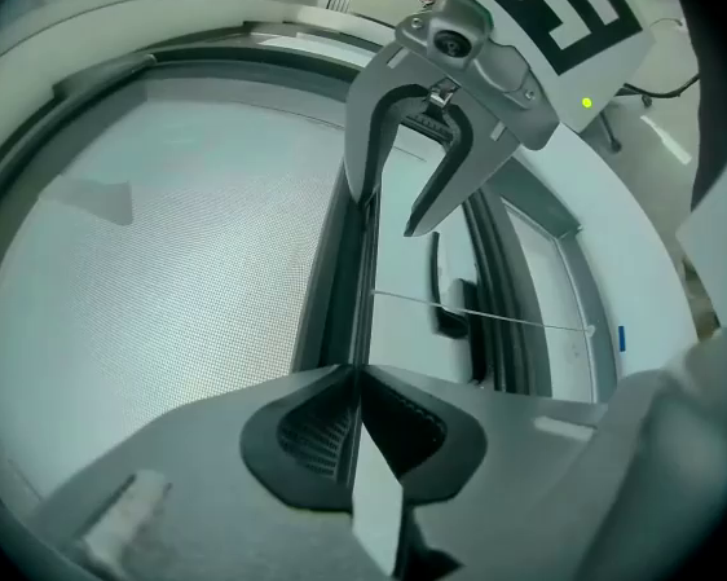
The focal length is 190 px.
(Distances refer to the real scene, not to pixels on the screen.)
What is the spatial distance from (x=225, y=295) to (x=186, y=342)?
5.4 cm

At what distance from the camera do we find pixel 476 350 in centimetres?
19.5

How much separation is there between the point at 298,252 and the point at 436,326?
0.17m

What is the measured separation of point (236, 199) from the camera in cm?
18.8

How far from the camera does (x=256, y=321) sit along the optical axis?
0.16m

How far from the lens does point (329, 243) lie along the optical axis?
0.14 metres

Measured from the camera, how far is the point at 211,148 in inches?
7.68

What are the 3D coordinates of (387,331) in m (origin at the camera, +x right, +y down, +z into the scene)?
(0.025, 0.043, 0.201)

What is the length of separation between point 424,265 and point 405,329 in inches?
3.38

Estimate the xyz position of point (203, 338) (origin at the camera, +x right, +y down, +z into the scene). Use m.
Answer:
(-0.135, 0.044, 0.137)

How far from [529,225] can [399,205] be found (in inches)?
23.85

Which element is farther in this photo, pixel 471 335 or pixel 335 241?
pixel 471 335

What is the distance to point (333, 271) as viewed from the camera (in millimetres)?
130

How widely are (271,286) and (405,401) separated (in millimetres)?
153

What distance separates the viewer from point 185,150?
0.580 feet

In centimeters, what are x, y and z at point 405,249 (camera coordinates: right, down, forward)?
(5.5, -5.4, 24.9)

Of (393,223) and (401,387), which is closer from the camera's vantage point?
(401,387)

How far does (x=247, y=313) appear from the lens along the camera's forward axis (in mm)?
158

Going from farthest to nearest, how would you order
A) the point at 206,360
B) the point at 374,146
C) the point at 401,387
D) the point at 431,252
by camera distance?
the point at 431,252, the point at 206,360, the point at 374,146, the point at 401,387

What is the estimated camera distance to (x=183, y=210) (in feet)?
0.52

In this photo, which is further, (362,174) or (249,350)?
(249,350)

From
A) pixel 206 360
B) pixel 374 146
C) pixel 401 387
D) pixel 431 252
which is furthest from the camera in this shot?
pixel 431 252

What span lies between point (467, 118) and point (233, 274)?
0.716ft
